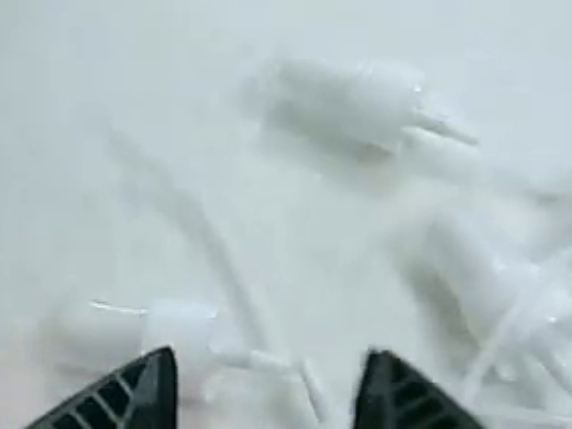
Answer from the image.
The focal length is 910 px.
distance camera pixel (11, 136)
approximately 28.0 cm
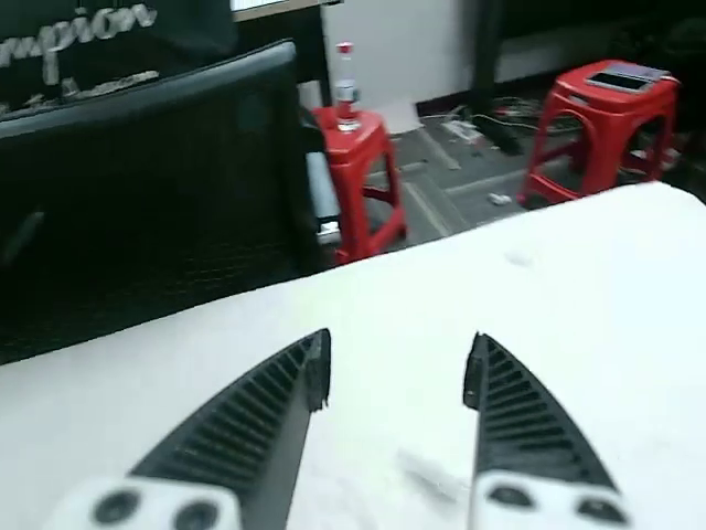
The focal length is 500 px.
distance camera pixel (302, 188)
approximately 59.4 cm
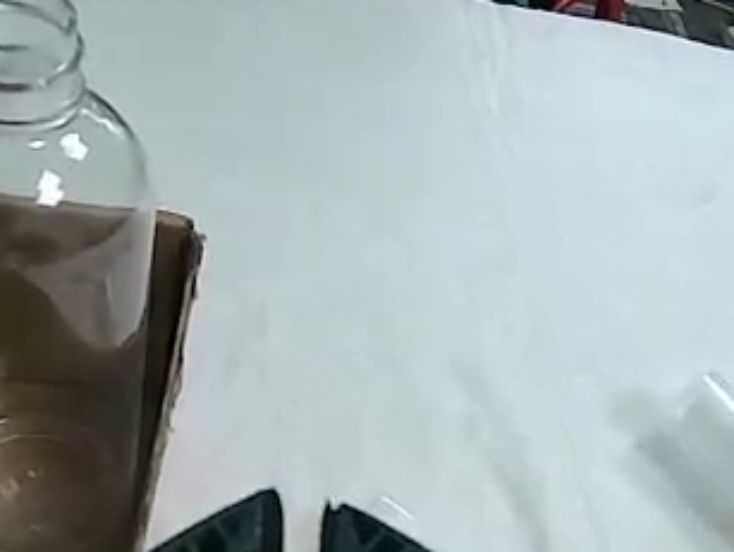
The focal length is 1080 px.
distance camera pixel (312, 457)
approximately 24.3 cm
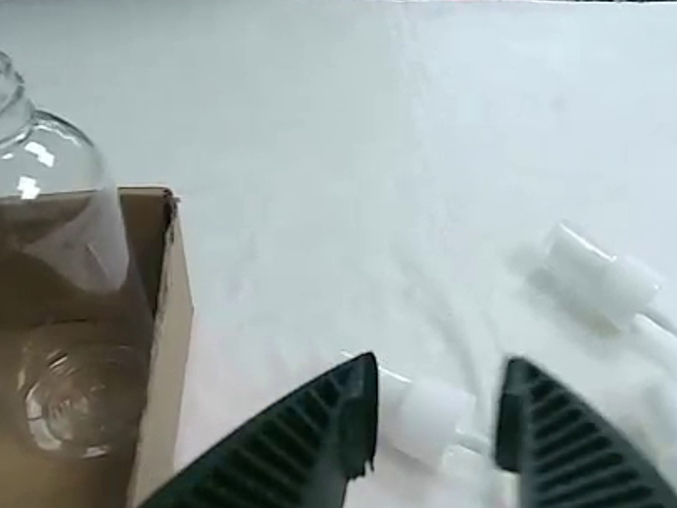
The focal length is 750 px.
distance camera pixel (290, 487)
approximately 9.7 cm
